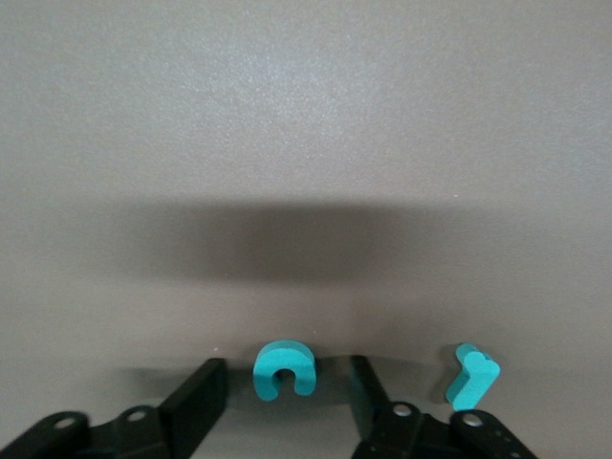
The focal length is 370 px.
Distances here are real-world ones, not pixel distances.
spatial distance the point at column 595, row 20 to the point at column 345, row 340 = 148 mm
the point at column 595, row 20 depth from viewpoint = 131 mm
depth to the point at column 234, row 295 = 143 mm
depth reading for the point at column 334, row 437 = 155 mm
depth to the point at column 218, row 75 = 130 mm
viewer distance to the point at column 441, row 132 = 135 mm
the point at column 482, row 160 camera distance = 138 mm
the point at column 345, row 340 camera range = 148 mm
